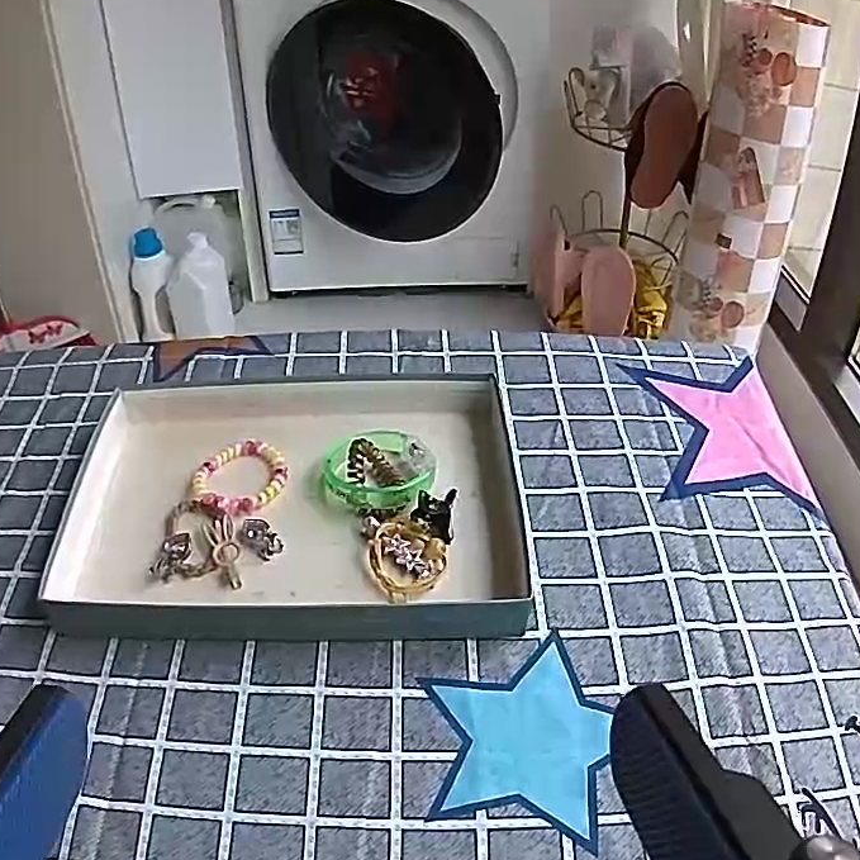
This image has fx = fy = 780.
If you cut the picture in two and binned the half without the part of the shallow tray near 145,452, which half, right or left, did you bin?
right
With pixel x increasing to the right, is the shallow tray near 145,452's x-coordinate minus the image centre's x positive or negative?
negative
